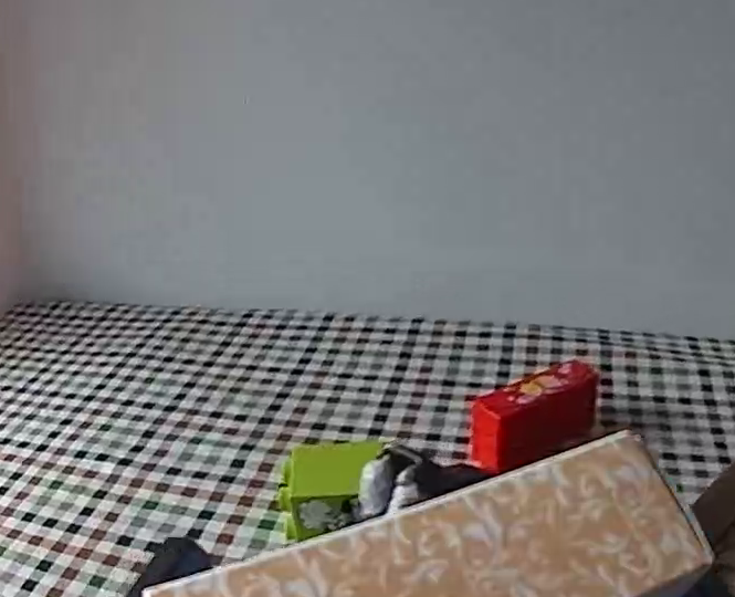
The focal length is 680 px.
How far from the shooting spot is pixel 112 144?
1.438 feet

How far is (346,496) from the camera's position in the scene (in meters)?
0.244

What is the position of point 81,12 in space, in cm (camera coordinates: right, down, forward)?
(-19.6, -19.7, 40.4)

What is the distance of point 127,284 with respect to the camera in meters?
0.482

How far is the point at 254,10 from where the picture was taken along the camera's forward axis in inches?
15.08

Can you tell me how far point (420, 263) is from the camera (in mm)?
425

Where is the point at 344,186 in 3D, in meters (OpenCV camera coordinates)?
(-0.015, -0.070, 0.417)

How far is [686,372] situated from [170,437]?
291 mm

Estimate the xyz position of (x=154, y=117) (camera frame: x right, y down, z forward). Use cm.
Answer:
(-14.2, -12.1, 42.5)

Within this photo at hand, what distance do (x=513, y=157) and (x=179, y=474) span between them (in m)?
0.253

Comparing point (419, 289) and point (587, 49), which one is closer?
point (587, 49)

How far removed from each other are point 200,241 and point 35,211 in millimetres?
145

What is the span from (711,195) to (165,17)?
0.355m

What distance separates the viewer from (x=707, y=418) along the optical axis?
329 mm

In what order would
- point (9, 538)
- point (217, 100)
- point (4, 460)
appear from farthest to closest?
point (217, 100) → point (4, 460) → point (9, 538)

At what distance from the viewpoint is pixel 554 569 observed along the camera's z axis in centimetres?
8.7

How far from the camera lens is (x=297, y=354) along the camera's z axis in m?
0.407

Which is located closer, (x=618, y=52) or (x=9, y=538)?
(x=9, y=538)

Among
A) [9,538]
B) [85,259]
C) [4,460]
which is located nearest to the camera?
[9,538]

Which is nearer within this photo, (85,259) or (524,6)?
(524,6)

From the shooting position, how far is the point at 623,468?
0.322 feet

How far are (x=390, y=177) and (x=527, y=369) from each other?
0.463 feet

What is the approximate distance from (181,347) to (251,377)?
0.064 metres
